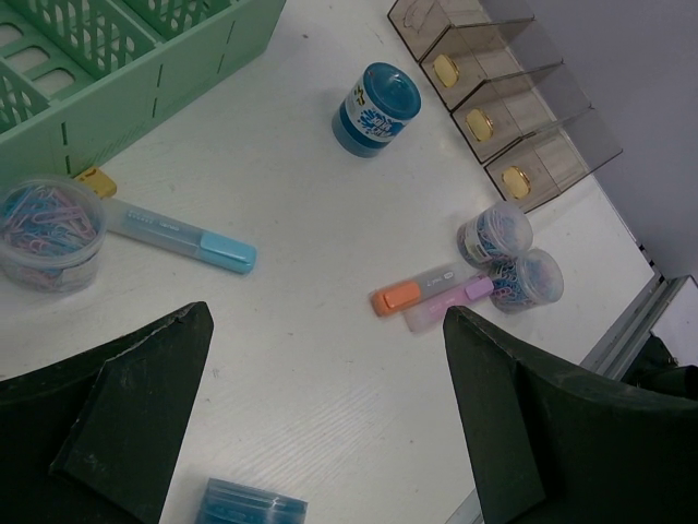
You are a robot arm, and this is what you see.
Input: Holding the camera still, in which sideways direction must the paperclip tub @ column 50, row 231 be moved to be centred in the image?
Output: right
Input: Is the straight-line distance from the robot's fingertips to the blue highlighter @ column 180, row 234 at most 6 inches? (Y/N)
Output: N
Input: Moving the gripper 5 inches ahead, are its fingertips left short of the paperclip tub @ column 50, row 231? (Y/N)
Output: N
